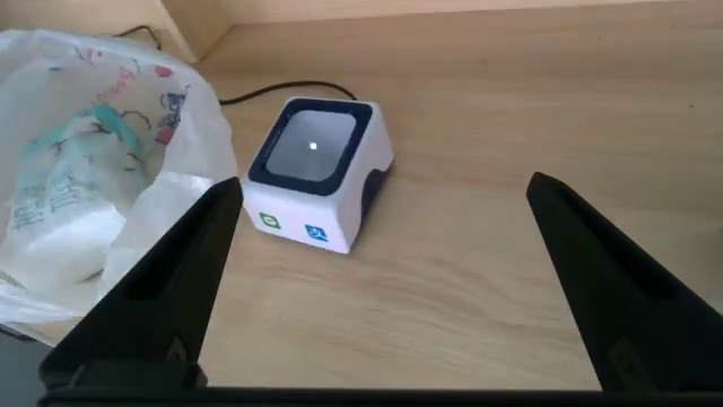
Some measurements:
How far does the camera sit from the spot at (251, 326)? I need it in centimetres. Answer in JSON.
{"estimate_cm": 27.2}
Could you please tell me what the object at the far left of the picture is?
It is a white plastic bag with printed designs and something inside it.
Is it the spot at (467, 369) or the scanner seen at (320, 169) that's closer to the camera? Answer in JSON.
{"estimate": "spot at (467, 369)"}
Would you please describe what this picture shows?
A white and dark blue device with a cable sits on a light wooden surface next to a white plastic bag, with two black gripper fingers reaching in from the bottom corners.
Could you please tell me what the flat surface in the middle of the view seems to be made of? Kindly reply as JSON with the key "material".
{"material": "wood"}
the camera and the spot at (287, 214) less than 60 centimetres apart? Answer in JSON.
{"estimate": true}
